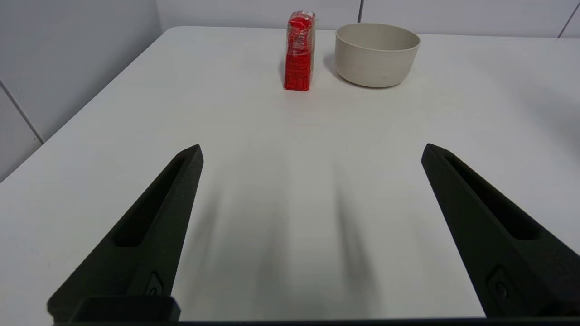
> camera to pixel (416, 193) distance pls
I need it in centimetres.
25.2 centimetres
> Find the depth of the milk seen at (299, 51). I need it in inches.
13.8 inches
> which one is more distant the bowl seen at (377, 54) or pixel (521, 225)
the bowl seen at (377, 54)
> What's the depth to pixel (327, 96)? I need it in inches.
14.9 inches
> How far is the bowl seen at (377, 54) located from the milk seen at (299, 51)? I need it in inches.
3.7 inches
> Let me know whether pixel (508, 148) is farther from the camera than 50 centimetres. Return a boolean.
false
